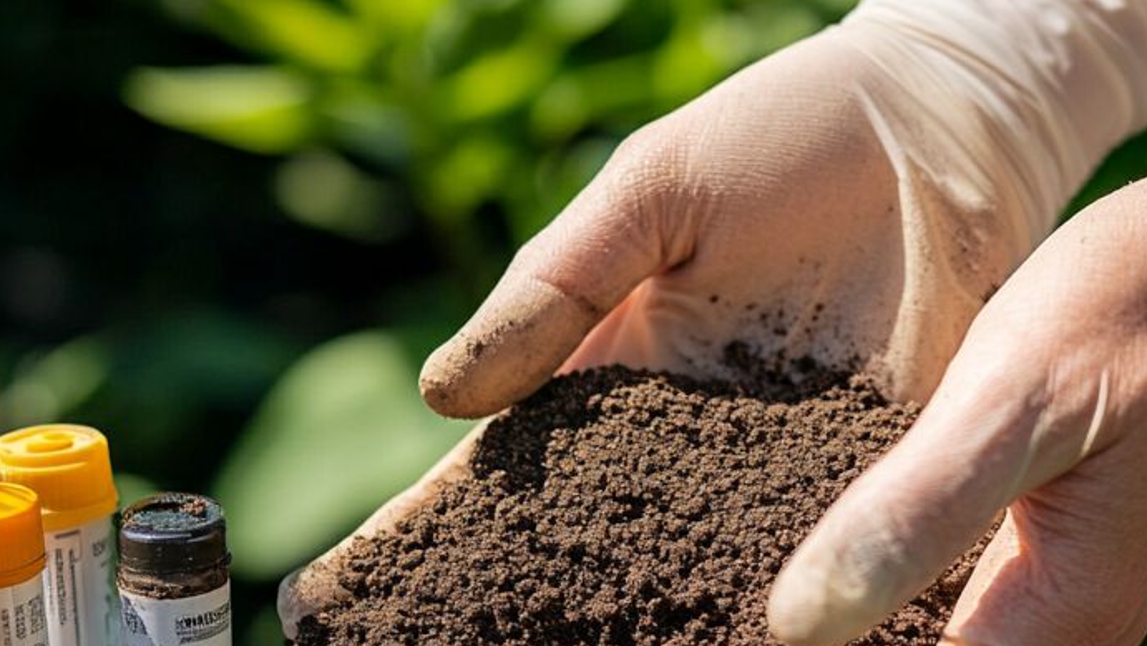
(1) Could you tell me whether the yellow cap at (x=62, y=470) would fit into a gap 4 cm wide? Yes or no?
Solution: Yes
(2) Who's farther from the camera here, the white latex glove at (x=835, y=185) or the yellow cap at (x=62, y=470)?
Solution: The white latex glove
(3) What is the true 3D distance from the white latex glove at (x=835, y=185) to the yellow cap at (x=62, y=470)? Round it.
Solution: 19 cm
